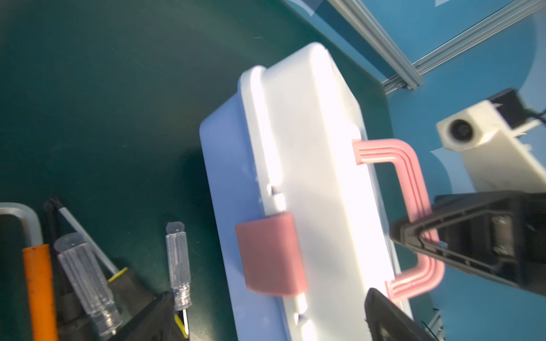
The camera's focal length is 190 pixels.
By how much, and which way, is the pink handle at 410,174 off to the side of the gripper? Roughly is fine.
right 11 cm
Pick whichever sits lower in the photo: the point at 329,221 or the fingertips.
the fingertips
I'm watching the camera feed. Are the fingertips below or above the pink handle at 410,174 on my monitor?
below
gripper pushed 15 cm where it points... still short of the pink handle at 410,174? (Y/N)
N
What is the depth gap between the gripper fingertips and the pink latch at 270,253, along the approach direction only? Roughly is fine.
3 cm
